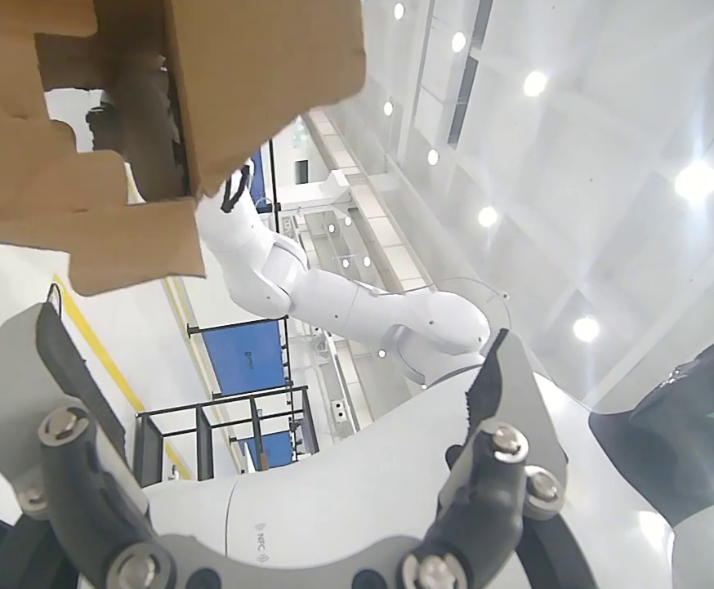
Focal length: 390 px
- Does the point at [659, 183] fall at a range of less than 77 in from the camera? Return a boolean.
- False
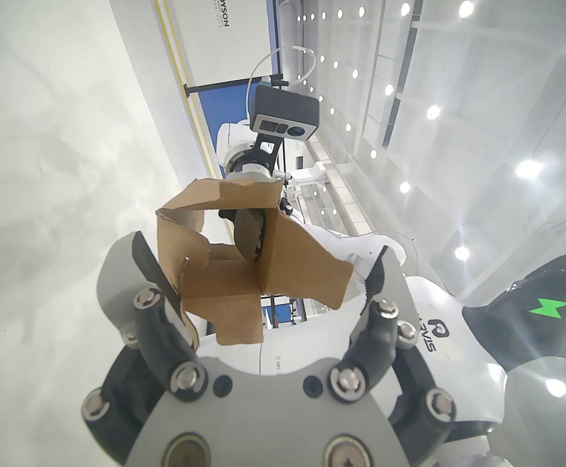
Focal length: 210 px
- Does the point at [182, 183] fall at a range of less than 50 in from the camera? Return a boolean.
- False
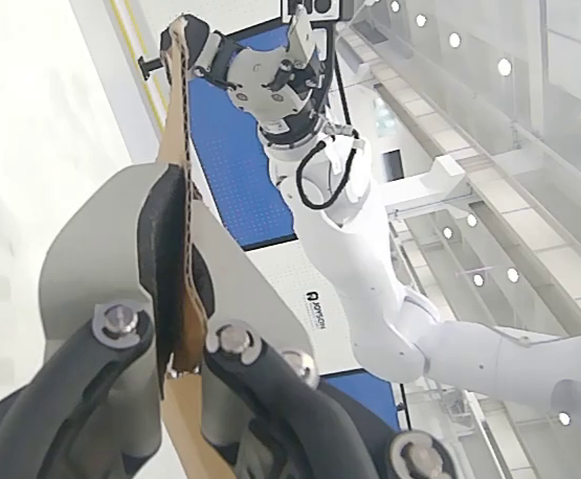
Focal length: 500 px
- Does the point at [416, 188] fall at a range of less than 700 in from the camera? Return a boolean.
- True
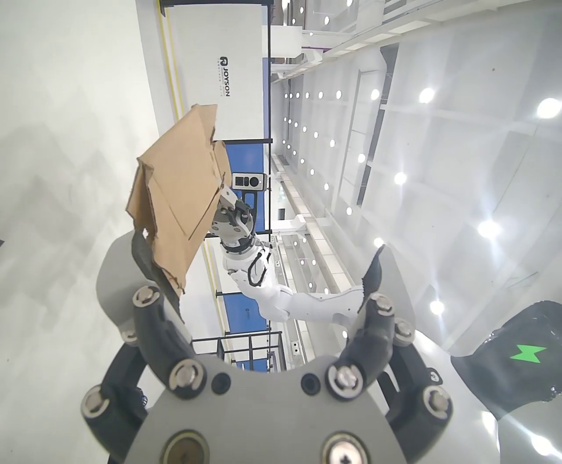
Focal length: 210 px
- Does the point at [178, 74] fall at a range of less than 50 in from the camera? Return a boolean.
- False
